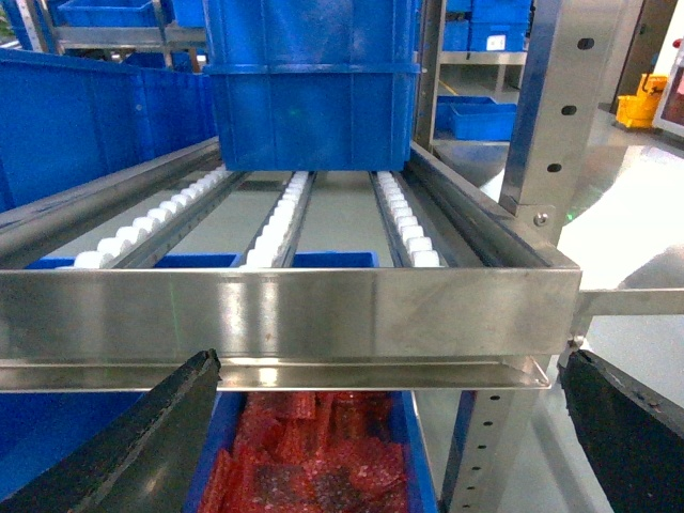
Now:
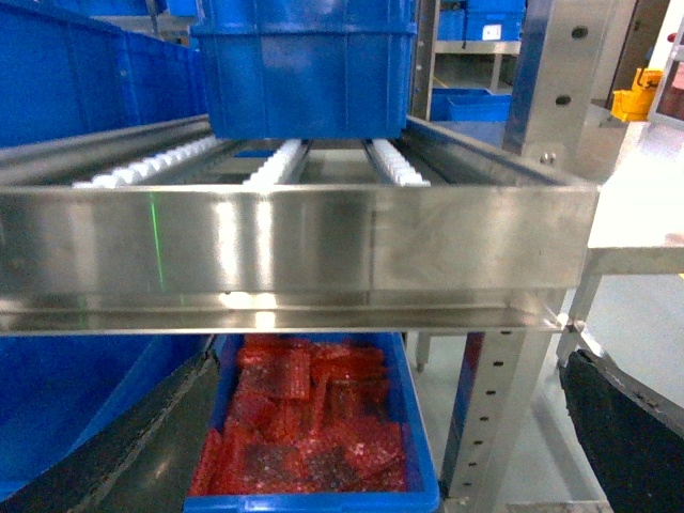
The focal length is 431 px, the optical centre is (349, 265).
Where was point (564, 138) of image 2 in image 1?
[555, 200]
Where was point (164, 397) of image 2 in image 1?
on the gripper
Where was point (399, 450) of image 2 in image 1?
[401, 472]
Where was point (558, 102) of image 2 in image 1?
[550, 169]
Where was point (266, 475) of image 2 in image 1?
[274, 496]
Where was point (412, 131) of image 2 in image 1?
[414, 164]
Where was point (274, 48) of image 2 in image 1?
[282, 86]
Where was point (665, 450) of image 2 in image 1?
on the gripper
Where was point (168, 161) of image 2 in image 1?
[183, 202]
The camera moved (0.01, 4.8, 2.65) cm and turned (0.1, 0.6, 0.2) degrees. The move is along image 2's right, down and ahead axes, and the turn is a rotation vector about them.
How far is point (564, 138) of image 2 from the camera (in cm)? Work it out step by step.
Match in image 1: (555, 200)
Lens distortion: small
Corrected for the turn = (555, 200) rotated by (-0.1, -0.6, -0.2) degrees = (549, 200)
Disparity in y = 200 - 138 = 62 px
Pixels from centre = 200 - 265 = -65 px
Depth = (focal length * move down - pixels from centre * move ahead) / disparity = (431 * 4.8 - (-65) * 2.65) / 62 = (2068.8 - (-172.25)) / 62 = 2241.05 / 62 = 36.1 cm
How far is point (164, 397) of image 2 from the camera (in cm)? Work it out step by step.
Match in image 1: it moves with the camera, so can't triangulate
Depth ~ 8.1 cm
